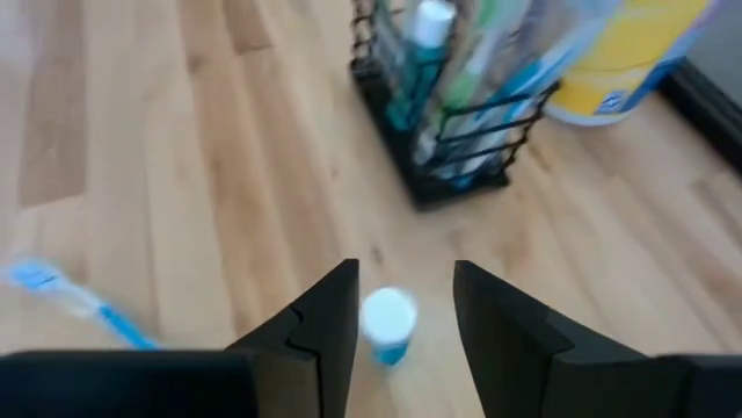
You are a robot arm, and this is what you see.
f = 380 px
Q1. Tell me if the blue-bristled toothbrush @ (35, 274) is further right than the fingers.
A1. no

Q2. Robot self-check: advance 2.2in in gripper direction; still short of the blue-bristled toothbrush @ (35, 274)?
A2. yes

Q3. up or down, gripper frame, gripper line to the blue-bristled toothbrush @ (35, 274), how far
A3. 2.5in down in the tool frame.

